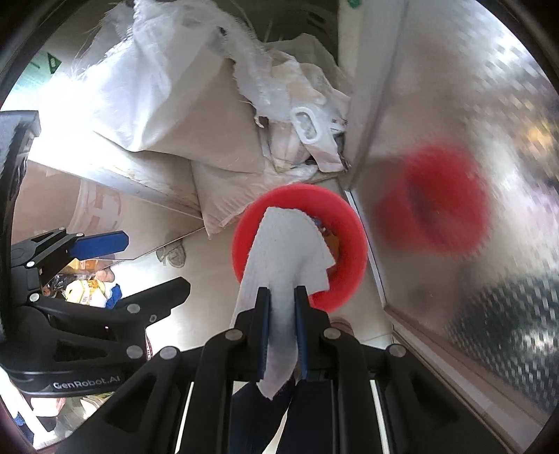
(1) Camera distance of pixel (418, 173)?
Solution: 17cm
(2) Pixel (129, 374) or pixel (277, 180), farther from camera?
Solution: pixel (277, 180)
(3) What is the distance between the camera and pixel (397, 317)?
Solution: 36cm
(4) How far off is pixel (127, 92) from whoever took this picture?
Solution: 13cm
(5) please estimate depth for pixel (229, 67)
Solution: 21cm
(6) What's the distance between pixel (136, 174) and pixel (229, 67)?
Solution: 21cm
(7) What depth would a depth sensor at the camera report for pixel (136, 174)?
Solution: 26cm
